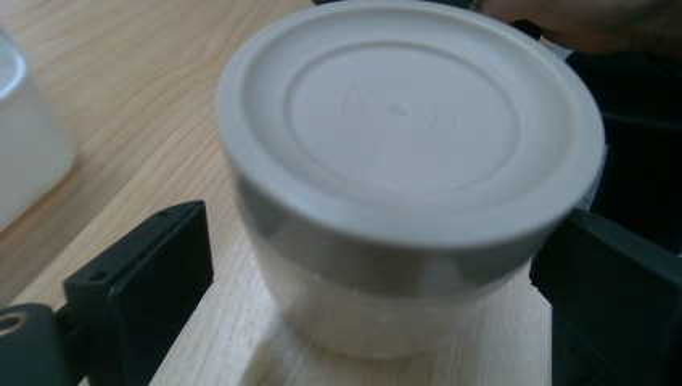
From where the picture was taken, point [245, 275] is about 0.14 meters away.
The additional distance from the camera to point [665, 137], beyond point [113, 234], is 0.05 meters.
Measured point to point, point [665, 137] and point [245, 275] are 0.24 meters apart.
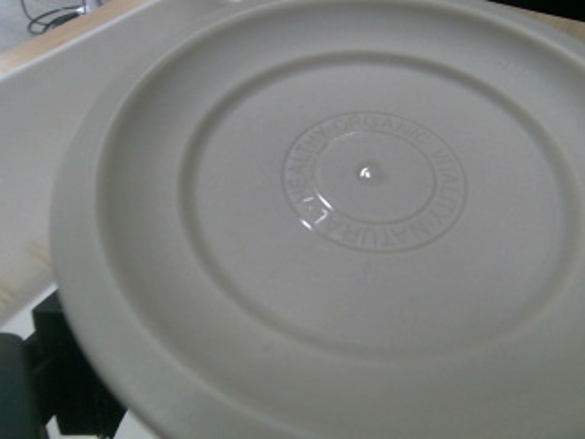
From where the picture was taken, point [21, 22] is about 1.60 meters away.
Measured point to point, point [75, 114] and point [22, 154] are 0.03 meters apart.
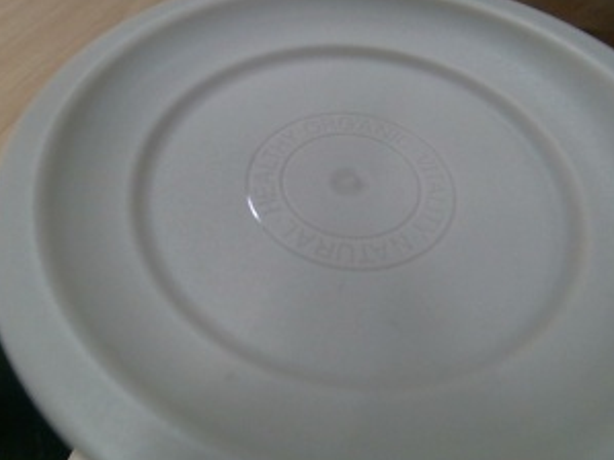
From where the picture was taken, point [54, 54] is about 0.22 meters away.
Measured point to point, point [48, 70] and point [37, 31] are 0.04 meters apart.
